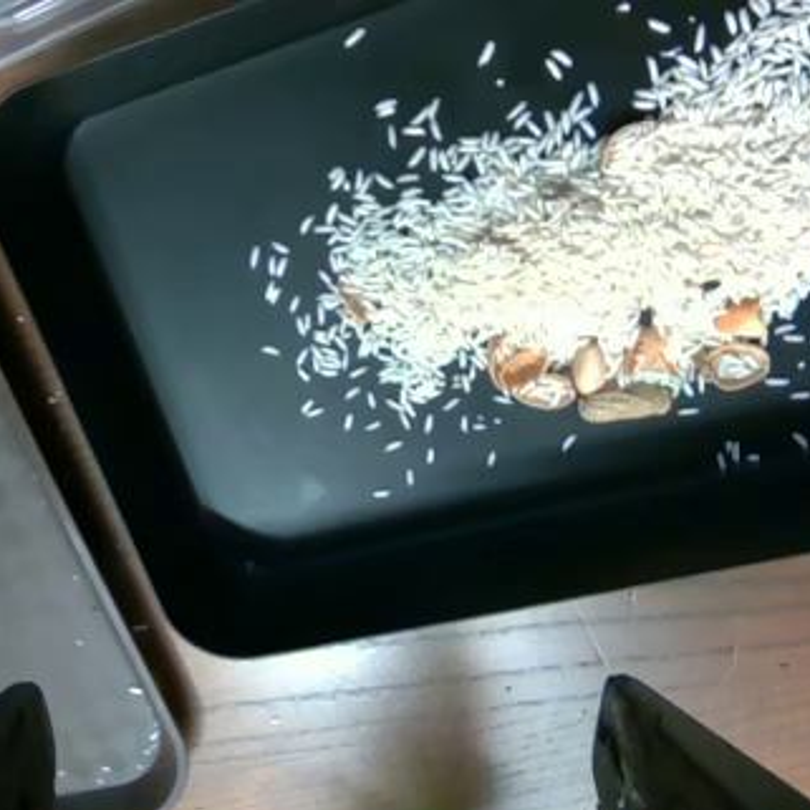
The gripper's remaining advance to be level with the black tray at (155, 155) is nineteen centimetres.
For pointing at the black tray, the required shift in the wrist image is up.
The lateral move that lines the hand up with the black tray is five centimetres to the left.
